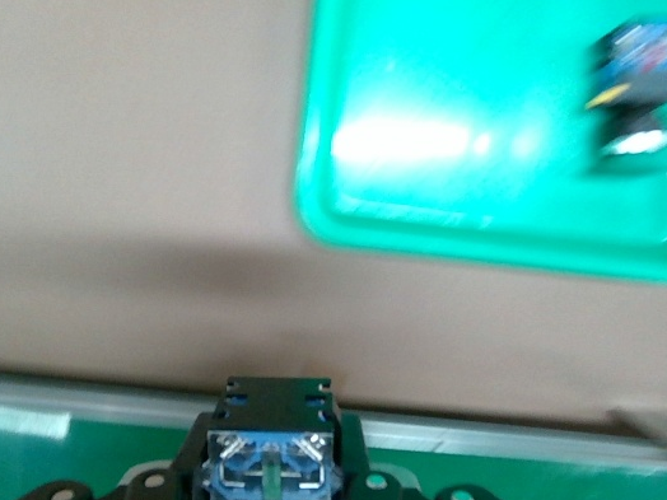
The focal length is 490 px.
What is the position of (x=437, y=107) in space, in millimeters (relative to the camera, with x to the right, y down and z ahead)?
(60, -83, 293)

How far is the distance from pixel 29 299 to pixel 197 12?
202mm

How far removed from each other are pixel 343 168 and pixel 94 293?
6.71 inches

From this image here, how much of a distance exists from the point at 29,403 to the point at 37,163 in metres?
0.143

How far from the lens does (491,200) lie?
0.979 feet

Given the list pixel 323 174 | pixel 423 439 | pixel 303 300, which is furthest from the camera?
pixel 303 300

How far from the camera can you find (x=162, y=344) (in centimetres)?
30.2

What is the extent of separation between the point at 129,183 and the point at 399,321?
184mm

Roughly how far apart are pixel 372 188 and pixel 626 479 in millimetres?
203

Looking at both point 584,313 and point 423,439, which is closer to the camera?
point 423,439

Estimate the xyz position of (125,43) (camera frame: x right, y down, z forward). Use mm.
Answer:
(-121, -120, 284)

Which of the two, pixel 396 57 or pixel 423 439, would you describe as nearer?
pixel 423 439

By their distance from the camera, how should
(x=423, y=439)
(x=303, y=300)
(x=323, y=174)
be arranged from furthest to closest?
(x=303, y=300) > (x=323, y=174) > (x=423, y=439)

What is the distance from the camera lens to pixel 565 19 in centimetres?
29.1

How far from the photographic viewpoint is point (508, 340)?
30.9 centimetres

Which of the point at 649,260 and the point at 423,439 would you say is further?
the point at 649,260

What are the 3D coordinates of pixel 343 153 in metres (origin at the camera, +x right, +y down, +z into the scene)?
(0.005, -0.057, 0.293)

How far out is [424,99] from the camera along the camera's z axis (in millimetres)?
292

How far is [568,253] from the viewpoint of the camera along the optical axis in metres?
0.283

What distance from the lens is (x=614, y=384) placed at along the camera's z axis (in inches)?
12.37

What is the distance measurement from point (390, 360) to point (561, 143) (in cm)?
16.6

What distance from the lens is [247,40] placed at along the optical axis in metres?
0.285

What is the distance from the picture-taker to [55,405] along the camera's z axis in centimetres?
23.0
